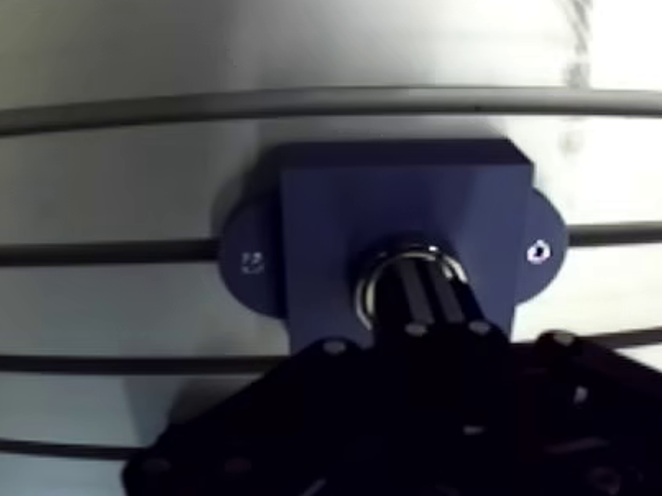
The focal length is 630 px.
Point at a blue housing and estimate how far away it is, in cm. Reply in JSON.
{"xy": [337, 214], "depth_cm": 18.4}
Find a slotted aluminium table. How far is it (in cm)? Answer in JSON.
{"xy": [107, 40], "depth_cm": 18.3}
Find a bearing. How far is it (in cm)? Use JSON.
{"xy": [390, 261], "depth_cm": 17.7}
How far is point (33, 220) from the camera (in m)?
0.21
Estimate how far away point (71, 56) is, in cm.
18.5
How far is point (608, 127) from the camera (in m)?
0.20
